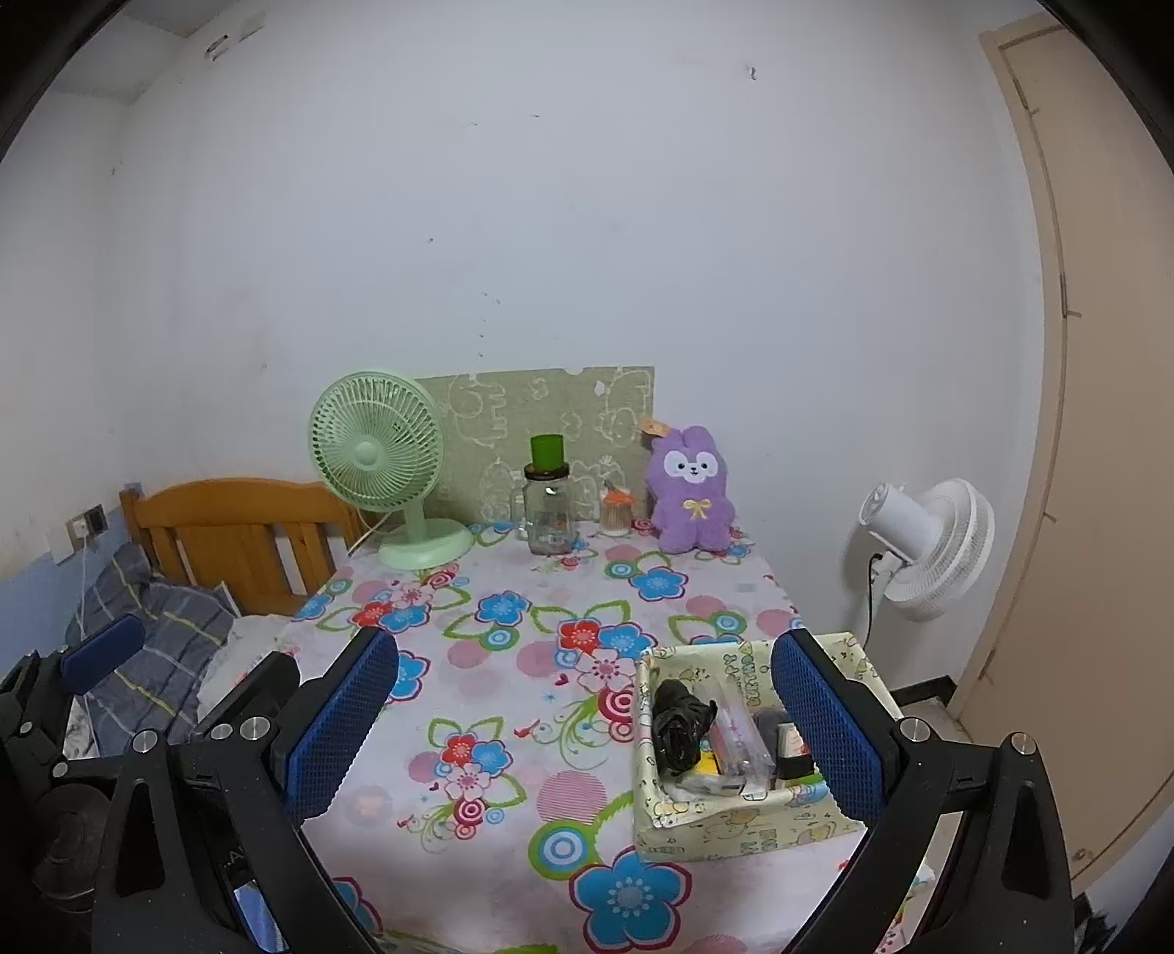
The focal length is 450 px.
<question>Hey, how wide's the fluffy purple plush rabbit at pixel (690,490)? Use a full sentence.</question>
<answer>The width across the fluffy purple plush rabbit at pixel (690,490) works out to 12.8 cm.</answer>
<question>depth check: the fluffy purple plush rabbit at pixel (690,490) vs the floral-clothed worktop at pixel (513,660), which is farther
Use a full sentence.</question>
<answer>Looking at the fluffy purple plush rabbit at pixel (690,490) and the floral-clothed worktop at pixel (513,660), the one further back is the fluffy purple plush rabbit.</answer>
